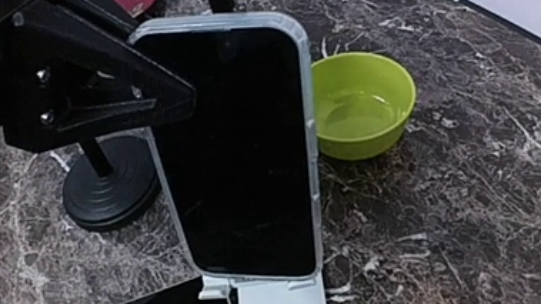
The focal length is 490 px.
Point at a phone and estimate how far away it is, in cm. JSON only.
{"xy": [234, 163], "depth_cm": 22.7}
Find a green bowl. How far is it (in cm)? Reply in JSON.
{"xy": [366, 92], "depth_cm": 47.3}
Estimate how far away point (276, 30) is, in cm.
18.7
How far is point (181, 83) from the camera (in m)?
0.19
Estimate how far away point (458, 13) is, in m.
0.57
